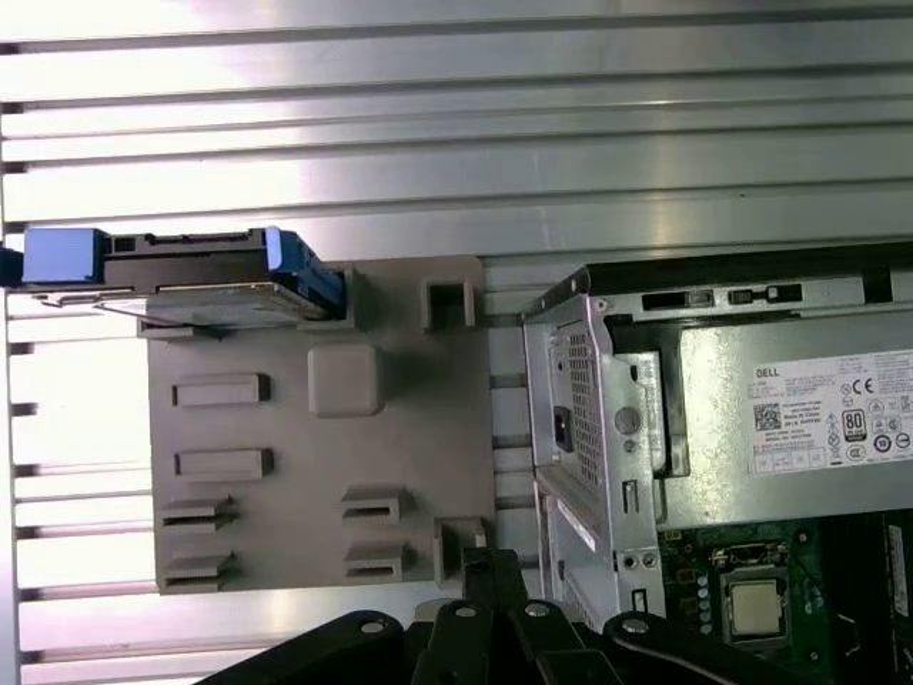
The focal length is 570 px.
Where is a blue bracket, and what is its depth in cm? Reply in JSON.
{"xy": [62, 256], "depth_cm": 20.9}
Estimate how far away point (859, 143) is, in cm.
38.1
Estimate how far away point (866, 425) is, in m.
0.215
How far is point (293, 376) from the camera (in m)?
0.359
